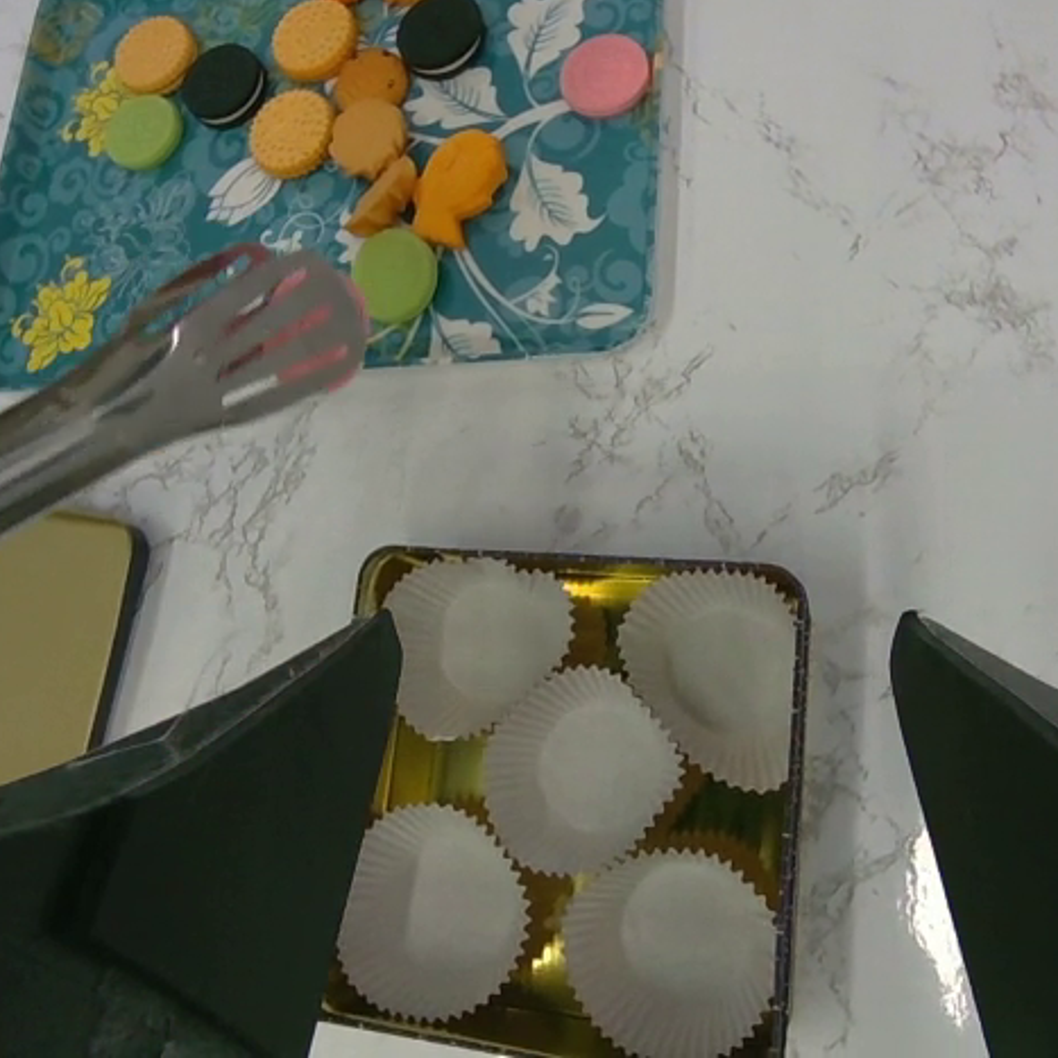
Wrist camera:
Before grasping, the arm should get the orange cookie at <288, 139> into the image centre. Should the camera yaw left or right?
Left

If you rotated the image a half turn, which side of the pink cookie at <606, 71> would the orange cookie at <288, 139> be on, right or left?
Right

